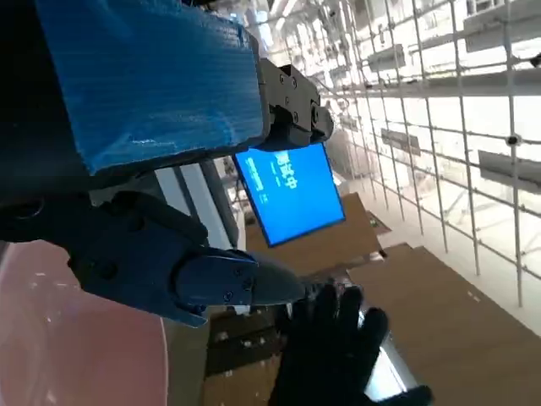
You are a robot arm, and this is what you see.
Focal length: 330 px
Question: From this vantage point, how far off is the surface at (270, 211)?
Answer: 52.0 inches

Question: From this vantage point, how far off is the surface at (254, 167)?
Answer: 50.2 inches

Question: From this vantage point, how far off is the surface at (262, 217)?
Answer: 52.0 inches

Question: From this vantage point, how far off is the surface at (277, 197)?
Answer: 51.8 inches

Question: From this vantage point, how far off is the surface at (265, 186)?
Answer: 51.1 inches

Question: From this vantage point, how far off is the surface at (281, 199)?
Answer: 51.9 inches

